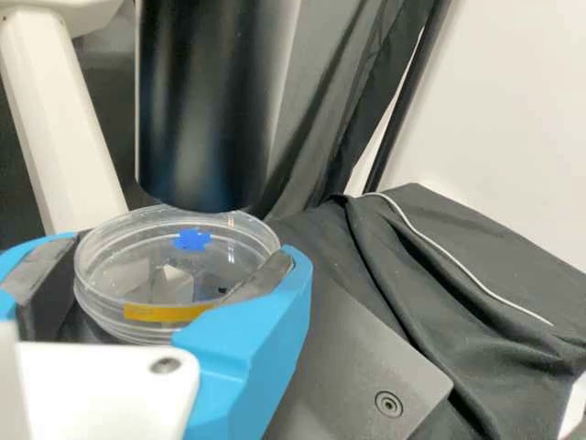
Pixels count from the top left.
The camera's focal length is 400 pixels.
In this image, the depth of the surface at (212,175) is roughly 11.2 cm.
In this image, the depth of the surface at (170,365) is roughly 6.8 cm.
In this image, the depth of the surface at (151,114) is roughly 10.9 cm.
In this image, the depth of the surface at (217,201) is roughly 11.5 cm.
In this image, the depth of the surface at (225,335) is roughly 7.6 cm.
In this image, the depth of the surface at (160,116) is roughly 10.8 cm.
